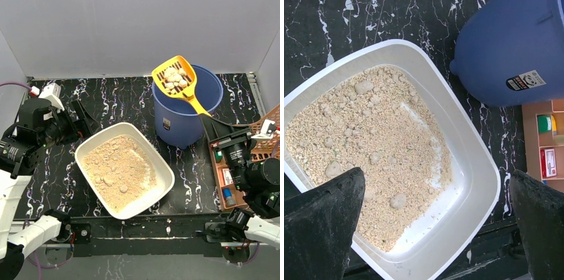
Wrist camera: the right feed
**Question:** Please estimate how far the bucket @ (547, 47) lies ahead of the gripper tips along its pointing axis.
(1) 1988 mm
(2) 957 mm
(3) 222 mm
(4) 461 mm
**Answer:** 3

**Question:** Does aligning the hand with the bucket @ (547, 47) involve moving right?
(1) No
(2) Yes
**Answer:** 2

